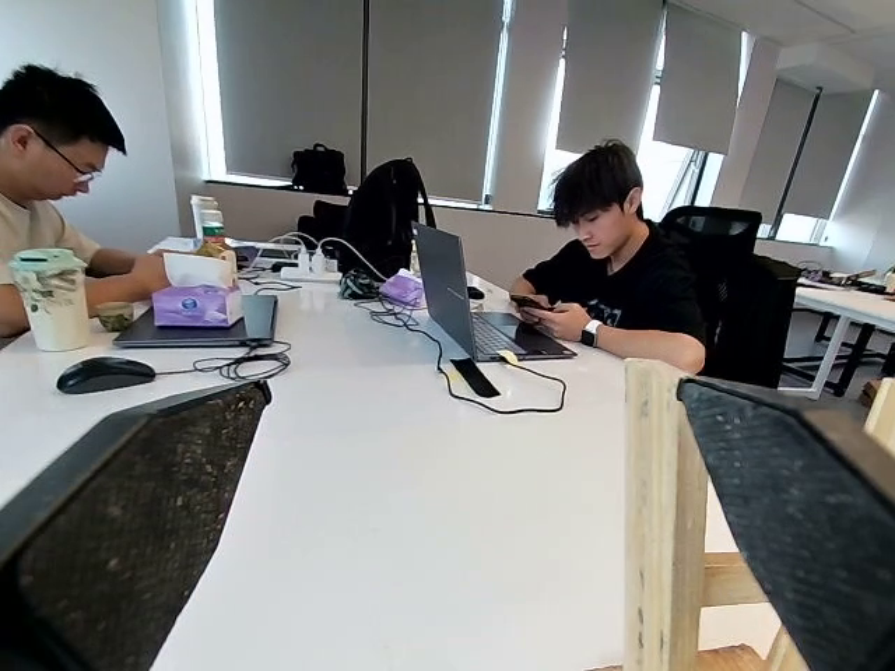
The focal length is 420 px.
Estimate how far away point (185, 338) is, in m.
0.719
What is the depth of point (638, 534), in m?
0.211
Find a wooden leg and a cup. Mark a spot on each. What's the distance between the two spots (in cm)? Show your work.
Wooden leg: pixel (666, 482), depth ≈ 18.6 cm
Cup: pixel (48, 276), depth ≈ 60.9 cm
Gap across the image ≈ 71.1 cm
Depth gap = 60.9 - 18.6 = 42.3 cm
Total distance = √(gap across the image² + depth gap²) = √(71.1² + 42.3²) = 82.7 cm
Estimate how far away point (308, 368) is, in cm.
70.0
